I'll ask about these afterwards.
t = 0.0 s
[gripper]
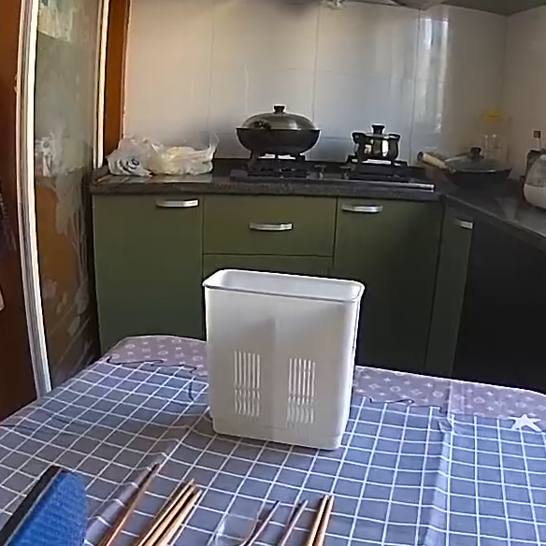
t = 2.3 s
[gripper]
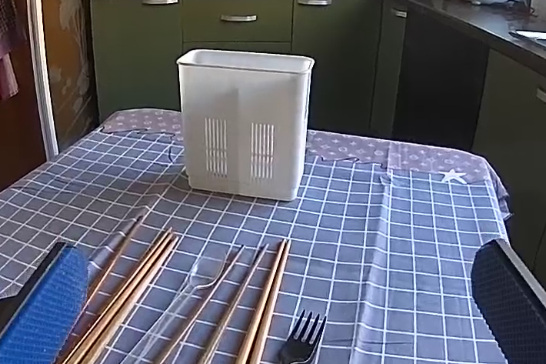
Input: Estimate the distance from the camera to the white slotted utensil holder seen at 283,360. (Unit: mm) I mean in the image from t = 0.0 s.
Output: 524 mm
